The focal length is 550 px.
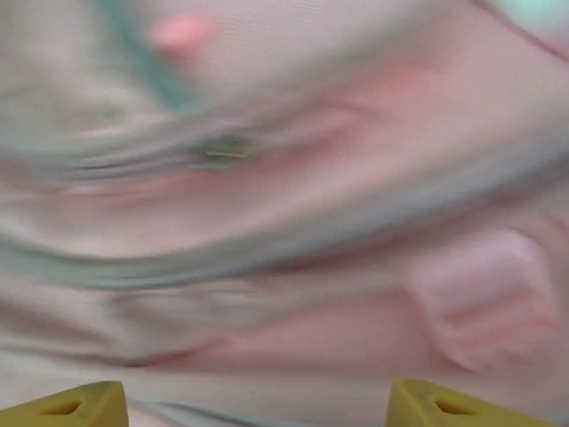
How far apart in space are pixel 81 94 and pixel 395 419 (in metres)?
0.17

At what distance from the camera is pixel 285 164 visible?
181 mm

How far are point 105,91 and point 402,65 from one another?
0.11 m

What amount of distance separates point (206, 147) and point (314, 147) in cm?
3.7

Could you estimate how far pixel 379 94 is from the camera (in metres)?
0.18

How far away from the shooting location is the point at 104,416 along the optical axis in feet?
0.27

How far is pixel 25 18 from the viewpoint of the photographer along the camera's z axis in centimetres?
22.4

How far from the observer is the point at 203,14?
0.20 meters

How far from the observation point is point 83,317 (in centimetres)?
19.0

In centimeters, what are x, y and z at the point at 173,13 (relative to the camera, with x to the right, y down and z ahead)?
(-4.2, -7.6, 20.4)

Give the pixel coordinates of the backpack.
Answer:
[272,156]

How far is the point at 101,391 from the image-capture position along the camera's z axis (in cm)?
8.5

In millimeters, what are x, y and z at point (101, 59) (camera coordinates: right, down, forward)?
(-70, -59, 205)

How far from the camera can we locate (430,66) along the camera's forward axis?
0.583ft
